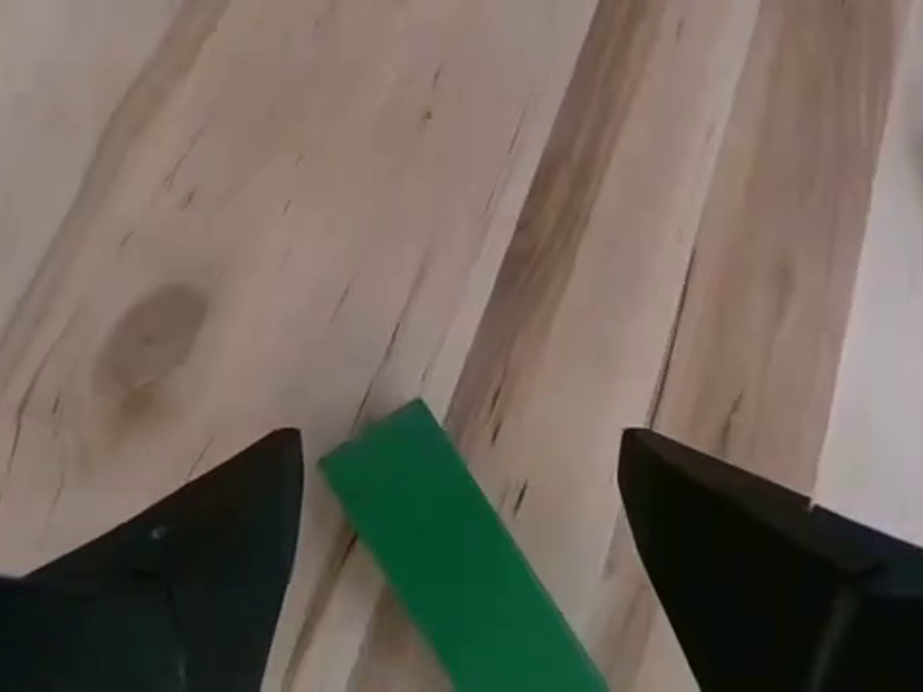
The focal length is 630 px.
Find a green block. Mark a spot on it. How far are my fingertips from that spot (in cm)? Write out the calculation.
Where the fingertips would meet: pixel (478, 453), depth ≈ 10.9 cm
Green block: pixel (487, 616), depth ≈ 11.5 cm
Ahead = object depth − fingertip depth = 11.5 − 10.9 = 0.6 cm
Right of the fingertips ≈ 0.2 cm
Down from the fingertips ≈ 3.1 cm
Distance = √(ahead² + right² + down²) = √(0.6² + 0.2² + 3.1²) = 3.2 cm
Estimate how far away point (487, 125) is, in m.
0.158
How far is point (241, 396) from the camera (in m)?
0.135
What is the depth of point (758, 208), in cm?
16.3
